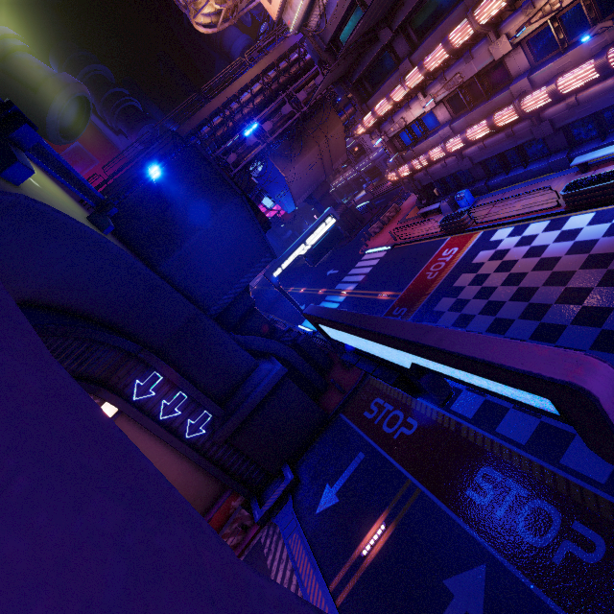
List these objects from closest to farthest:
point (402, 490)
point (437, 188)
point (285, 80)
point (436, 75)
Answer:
point (402, 490), point (436, 75), point (437, 188), point (285, 80)

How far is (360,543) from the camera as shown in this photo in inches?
396

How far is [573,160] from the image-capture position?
54.4ft

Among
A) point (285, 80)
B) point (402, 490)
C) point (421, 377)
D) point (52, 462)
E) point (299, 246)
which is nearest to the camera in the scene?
point (52, 462)

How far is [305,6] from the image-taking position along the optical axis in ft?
64.0

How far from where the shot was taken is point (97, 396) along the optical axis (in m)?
12.2

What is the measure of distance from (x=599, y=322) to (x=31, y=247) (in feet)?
50.8

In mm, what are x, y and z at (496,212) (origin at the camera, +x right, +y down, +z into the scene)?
(11023, -5497, 17859)

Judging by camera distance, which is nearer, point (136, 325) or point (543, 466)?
point (543, 466)

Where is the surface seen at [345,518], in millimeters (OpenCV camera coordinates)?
(1403, 7639, 11086)

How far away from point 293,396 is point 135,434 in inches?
282

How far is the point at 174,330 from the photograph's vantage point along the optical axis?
13336 mm

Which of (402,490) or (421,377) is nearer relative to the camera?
(421,377)

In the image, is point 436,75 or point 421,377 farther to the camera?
point 436,75

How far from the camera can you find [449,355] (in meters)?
2.88

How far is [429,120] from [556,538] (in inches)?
926

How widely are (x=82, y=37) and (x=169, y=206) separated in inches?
3363

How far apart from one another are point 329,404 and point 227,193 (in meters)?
11.6

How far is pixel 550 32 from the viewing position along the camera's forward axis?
14.1 metres

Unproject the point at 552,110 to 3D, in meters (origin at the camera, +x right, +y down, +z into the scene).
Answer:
(12.44, -9.96, 15.59)

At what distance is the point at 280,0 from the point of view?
64.4 ft

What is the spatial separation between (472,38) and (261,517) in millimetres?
25252

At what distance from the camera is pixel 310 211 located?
7038 centimetres
